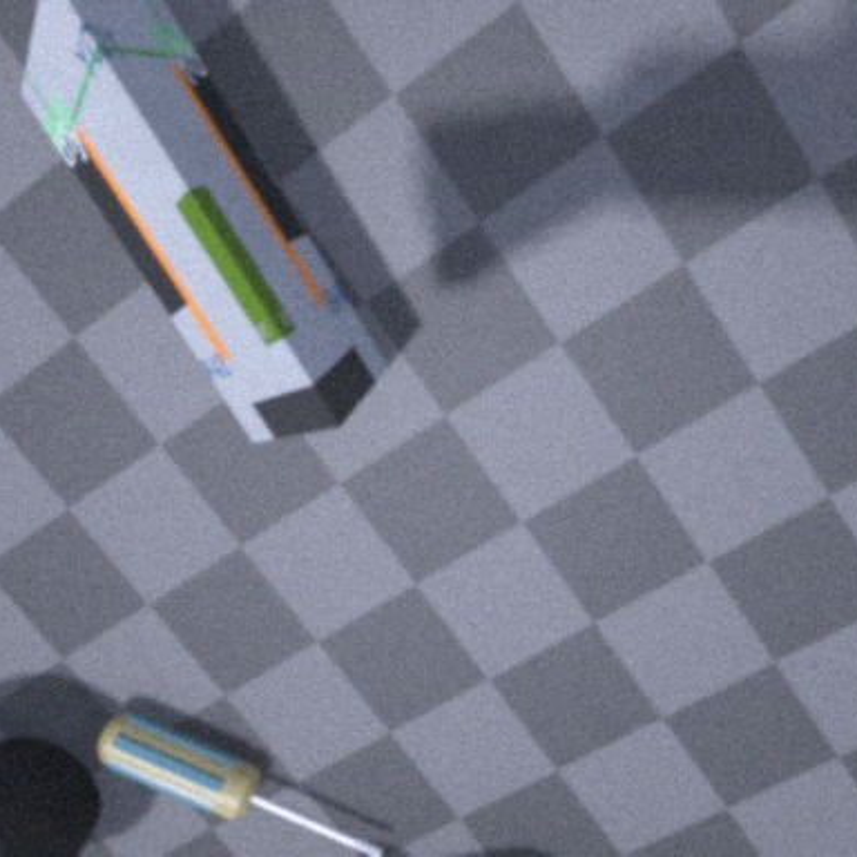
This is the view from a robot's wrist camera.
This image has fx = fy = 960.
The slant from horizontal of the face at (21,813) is 83°.
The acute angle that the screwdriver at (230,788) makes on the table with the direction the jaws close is 26°.
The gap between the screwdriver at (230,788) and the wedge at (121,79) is 11 cm.
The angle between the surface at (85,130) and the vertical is 42°.
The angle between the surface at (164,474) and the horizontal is 0°.
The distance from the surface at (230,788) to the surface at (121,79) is 22 cm.
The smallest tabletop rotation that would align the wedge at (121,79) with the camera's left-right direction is 59°.
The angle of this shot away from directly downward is 21°.
